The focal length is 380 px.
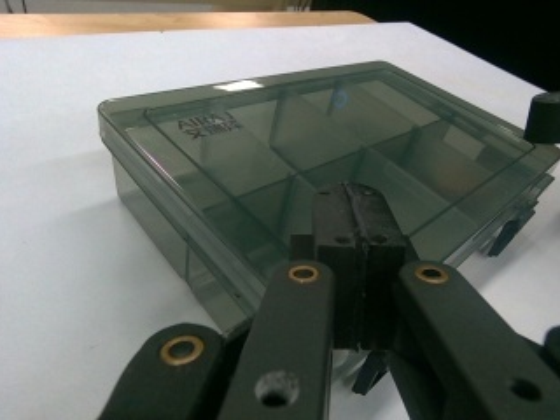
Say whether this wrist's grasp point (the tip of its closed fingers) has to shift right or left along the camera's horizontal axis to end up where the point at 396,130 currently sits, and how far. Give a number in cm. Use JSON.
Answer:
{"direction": "right", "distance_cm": 4.7}

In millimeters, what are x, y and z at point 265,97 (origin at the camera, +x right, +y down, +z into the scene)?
(-7, -60, 202)

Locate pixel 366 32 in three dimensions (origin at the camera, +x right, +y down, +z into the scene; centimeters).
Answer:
(11.1, -22.7, 47.8)

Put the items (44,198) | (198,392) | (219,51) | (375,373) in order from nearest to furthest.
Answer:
(198,392)
(375,373)
(44,198)
(219,51)

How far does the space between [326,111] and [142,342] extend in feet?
0.47

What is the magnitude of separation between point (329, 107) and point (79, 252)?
0.464ft

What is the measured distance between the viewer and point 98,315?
140 millimetres

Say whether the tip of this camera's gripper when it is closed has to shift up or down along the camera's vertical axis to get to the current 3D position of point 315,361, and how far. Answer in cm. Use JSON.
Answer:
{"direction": "down", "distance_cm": 1.8}

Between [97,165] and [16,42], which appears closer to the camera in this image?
[97,165]

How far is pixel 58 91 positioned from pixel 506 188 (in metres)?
0.26

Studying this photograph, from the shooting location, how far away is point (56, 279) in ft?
0.48

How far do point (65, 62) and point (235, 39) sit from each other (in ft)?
0.51

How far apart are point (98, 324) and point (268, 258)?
0.07 meters

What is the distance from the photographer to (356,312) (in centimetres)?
7.9

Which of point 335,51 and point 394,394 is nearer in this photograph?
point 394,394

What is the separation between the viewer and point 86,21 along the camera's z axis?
0.38 meters

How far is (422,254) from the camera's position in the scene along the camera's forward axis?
0.12 meters

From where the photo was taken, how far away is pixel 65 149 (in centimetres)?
20.1

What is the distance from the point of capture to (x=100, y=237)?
165 millimetres

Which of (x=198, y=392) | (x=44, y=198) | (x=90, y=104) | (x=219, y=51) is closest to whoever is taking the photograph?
(x=198, y=392)

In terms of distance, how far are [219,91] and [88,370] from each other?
0.428ft

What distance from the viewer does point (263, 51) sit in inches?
14.12

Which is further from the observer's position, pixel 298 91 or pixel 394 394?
pixel 298 91

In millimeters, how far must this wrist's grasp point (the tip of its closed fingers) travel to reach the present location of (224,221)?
38

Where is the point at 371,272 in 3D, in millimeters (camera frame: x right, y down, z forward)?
(19, 13, 77)

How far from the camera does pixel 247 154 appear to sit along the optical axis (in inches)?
6.26

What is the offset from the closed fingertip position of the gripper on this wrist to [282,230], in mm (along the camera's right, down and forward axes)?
(-16, 5, 15)
